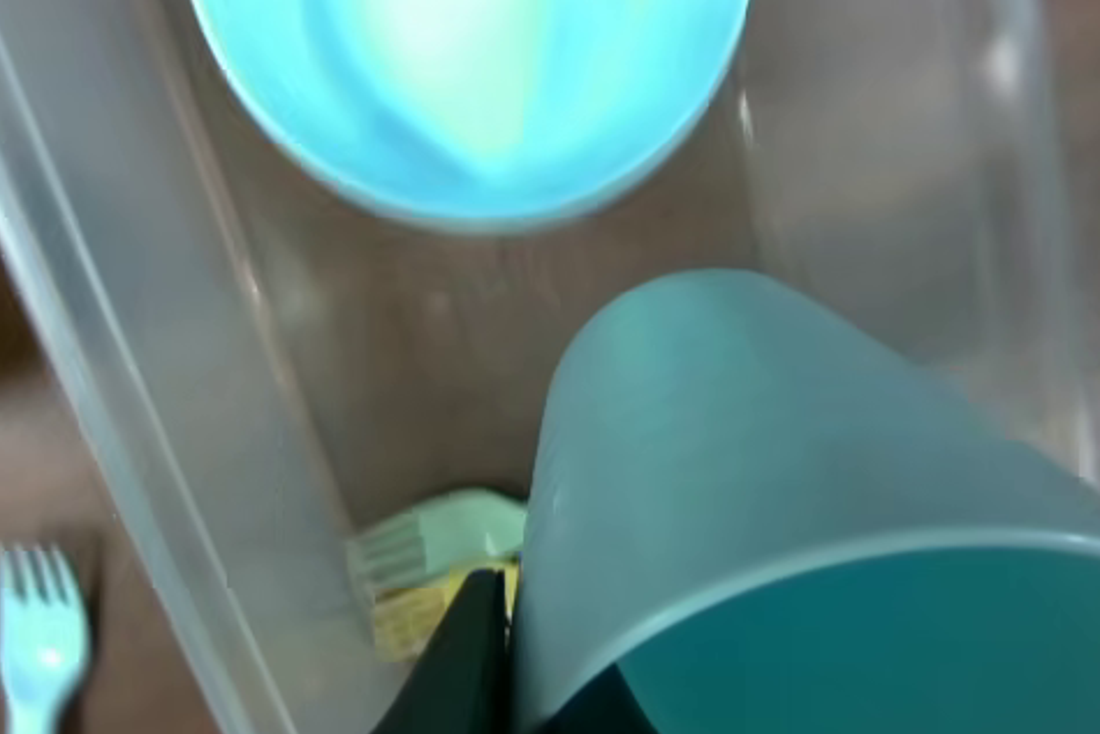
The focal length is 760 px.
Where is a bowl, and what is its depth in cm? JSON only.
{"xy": [466, 38], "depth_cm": 19.9}
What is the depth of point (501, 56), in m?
0.201
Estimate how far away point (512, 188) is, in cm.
18.7
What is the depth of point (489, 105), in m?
0.202
